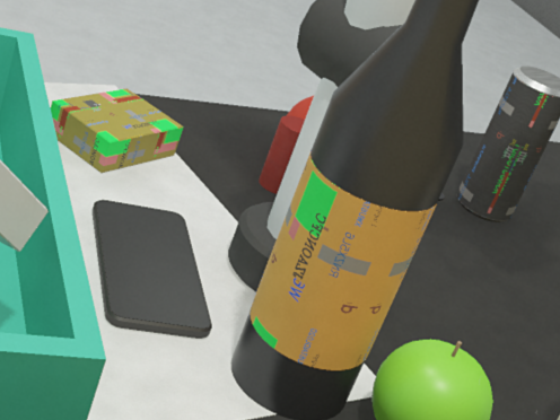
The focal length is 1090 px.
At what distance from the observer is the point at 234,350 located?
0.688 metres

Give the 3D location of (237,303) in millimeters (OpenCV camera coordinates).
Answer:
(-28, 63, 735)

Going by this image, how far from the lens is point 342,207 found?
58.5 centimetres

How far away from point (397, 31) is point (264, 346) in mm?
197

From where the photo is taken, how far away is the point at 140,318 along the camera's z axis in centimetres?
67.0

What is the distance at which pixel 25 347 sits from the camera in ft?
1.658

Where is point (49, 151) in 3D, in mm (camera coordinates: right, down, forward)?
(-143, -36, 671)

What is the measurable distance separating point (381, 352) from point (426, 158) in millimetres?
212

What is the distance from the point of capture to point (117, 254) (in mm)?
723

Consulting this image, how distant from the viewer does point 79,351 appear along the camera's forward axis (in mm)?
516

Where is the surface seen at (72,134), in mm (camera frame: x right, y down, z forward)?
(-159, -58, 836)

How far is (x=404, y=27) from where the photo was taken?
56.9 centimetres

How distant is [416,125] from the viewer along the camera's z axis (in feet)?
1.847

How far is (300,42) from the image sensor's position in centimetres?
71.4
